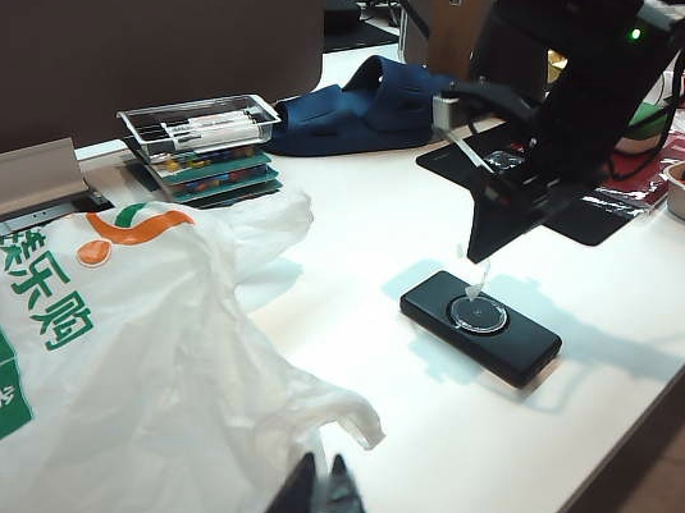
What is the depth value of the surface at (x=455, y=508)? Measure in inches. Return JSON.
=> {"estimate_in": 15.6}
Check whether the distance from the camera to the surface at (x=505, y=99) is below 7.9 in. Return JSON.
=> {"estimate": false}
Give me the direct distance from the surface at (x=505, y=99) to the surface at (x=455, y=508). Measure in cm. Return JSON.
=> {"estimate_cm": 29.6}
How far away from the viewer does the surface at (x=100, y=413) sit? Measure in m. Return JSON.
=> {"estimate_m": 0.287}
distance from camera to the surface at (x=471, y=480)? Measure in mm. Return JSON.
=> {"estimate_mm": 413}
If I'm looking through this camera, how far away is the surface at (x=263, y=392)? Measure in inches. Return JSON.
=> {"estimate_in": 11.1}
